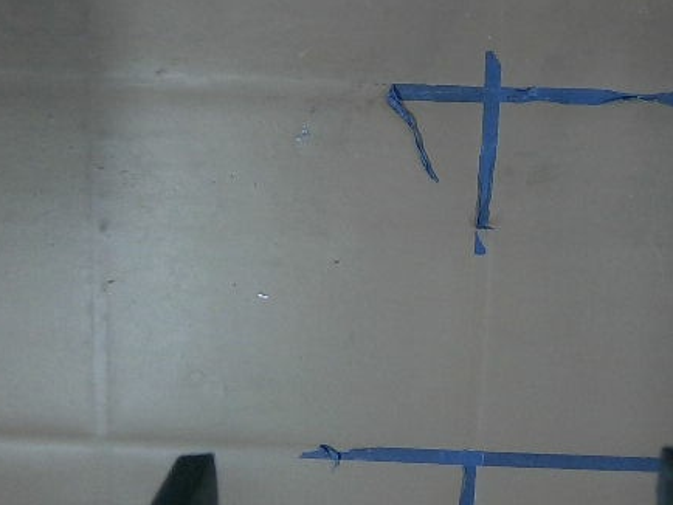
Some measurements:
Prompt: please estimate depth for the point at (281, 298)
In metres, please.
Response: 0.475 metres

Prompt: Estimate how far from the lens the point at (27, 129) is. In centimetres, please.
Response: 46.5 centimetres

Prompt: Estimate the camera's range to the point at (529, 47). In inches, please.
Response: 17.0 inches

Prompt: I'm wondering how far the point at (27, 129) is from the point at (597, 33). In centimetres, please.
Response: 36.2 centimetres

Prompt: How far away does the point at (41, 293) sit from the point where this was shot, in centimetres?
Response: 48.6 centimetres

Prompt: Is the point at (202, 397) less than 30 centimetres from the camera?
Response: No

